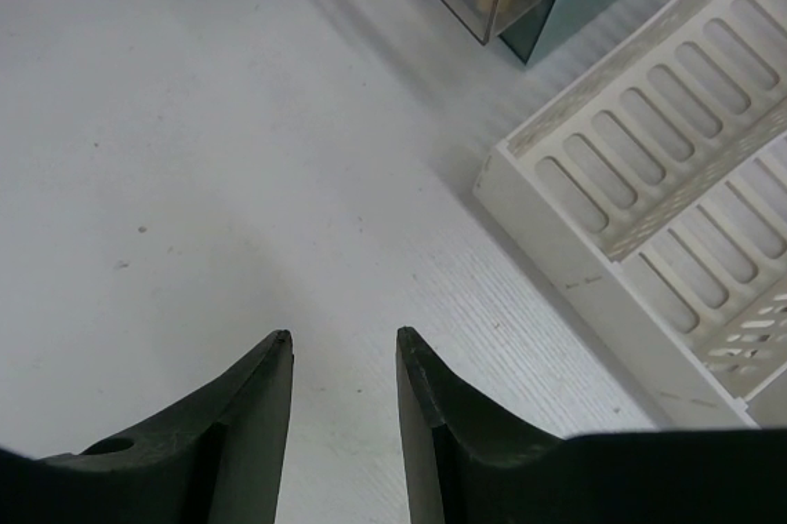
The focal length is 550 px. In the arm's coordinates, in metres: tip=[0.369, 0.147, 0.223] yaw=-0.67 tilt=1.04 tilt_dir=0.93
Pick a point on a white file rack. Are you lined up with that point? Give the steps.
White file rack: pixel (651, 188)
Going straight down, the gripper lands at: (373, 353)
Offset right in the picture ≈ 0.175 m
Offset up in the picture ≈ 0.100 m
Picture right, in the arm's axes = (cos(yaw), sin(yaw)) = (cos(-0.67), sin(-0.67)) = (0.784, -0.621)
Picture up, in the arm's axes = (-sin(yaw), cos(yaw)) = (0.621, 0.784)
Move = offset right · picture right + offset up · picture up = 0.175 · (0.784, -0.621) + 0.100 · (0.621, 0.784) = (0.199, -0.030) m
New position = tip + move = (0.369, 0.147) + (0.199, -0.030) = (0.568, 0.117) m
Length of the move = √(0.199² + (-0.030)²) = 0.201 m
Lined up (within 0.02 m)? 0.201 ≥ 0.02, so no
